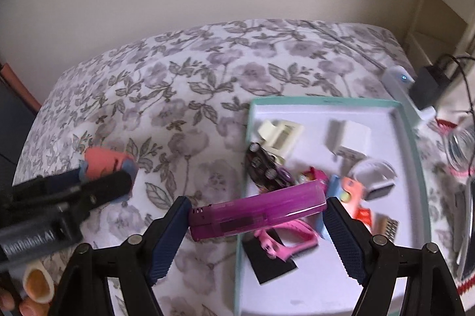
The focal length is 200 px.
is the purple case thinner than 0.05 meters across Yes.
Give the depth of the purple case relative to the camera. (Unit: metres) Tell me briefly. The purple case is at a depth of 0.109 meters.
